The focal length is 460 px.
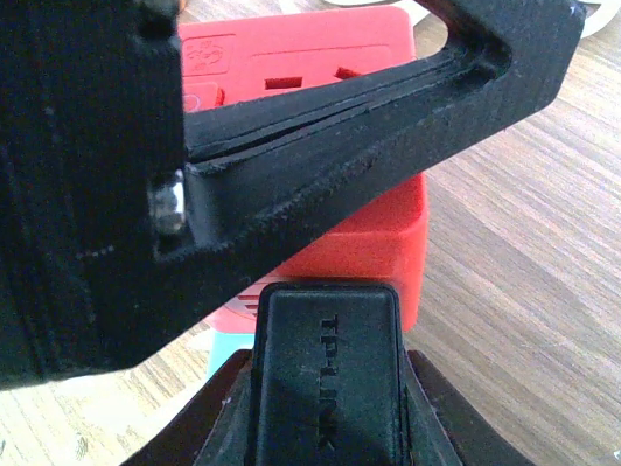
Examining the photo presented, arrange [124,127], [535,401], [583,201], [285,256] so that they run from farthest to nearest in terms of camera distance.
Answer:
[583,201] → [535,401] → [285,256] → [124,127]

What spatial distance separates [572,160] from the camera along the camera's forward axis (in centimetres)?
18.2

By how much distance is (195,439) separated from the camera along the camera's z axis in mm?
65

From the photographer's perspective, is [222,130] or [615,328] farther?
[615,328]

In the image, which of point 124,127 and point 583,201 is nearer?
point 124,127

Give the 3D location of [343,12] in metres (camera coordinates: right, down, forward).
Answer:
(0.008, -0.050, 0.102)

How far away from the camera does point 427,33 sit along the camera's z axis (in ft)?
0.738

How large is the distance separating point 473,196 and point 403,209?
11.1 centimetres

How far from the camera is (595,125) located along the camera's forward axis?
0.619 ft

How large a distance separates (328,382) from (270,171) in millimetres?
42

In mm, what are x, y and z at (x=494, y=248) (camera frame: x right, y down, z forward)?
(69, 6, 168)

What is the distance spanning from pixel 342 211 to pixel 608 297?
0.456ft

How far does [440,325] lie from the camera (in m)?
0.158

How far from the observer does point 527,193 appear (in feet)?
0.582

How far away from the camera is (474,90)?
0.065 metres

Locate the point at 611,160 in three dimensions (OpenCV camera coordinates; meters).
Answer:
(0.123, -0.030, 0.180)

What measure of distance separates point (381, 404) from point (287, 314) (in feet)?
0.079

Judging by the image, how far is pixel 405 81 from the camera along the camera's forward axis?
2.78 inches

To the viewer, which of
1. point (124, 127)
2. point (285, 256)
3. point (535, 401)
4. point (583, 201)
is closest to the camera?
point (124, 127)

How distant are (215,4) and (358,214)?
222 mm

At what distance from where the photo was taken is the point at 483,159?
0.187m

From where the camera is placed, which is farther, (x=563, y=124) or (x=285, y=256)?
(x=563, y=124)

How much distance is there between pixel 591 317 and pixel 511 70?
12.3 cm
